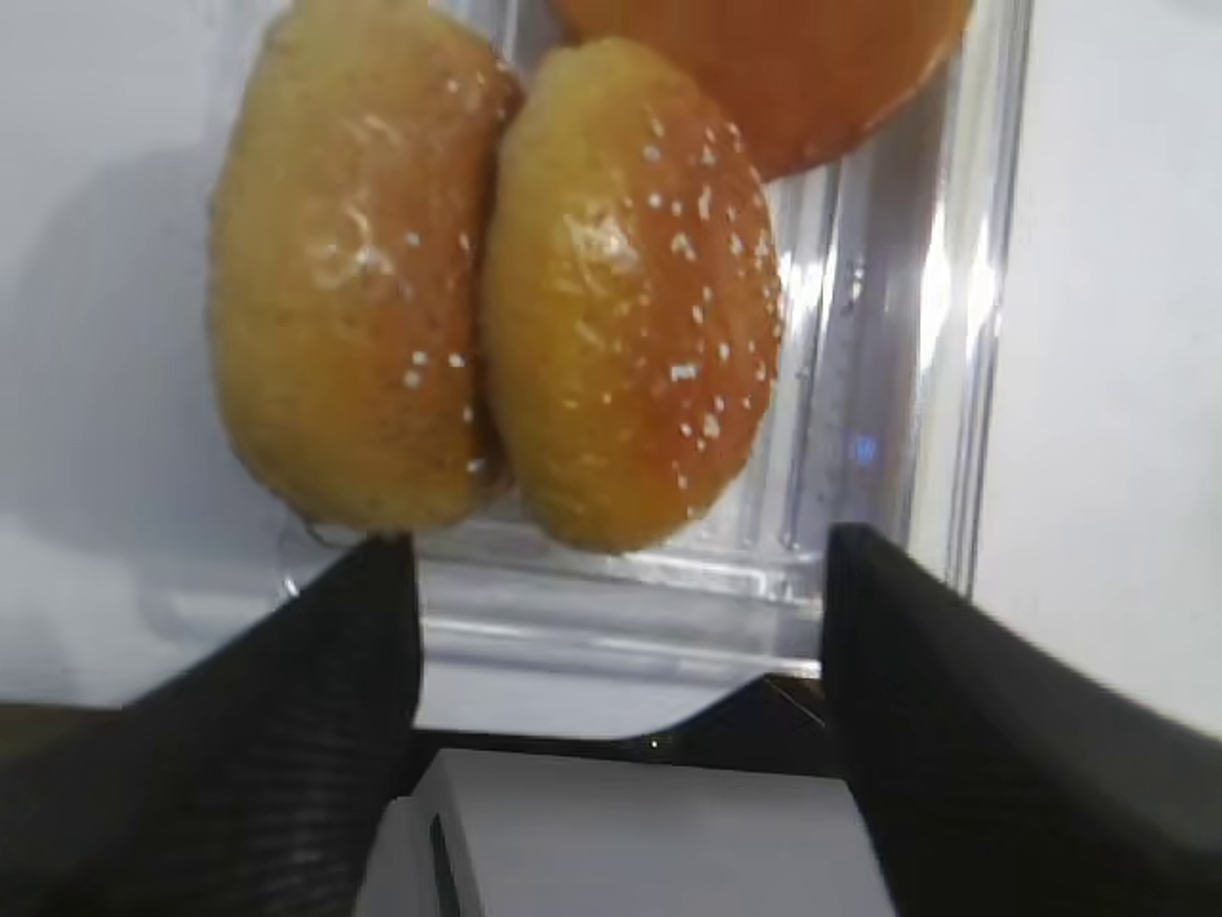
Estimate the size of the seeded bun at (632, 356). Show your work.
Real span ≈ 9.0 cm
Edges: (632, 42), (632, 551)
Apparent span = 551 − 42 = 509 px
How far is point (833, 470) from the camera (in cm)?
23.9
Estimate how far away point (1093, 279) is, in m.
0.260
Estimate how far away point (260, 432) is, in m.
0.137
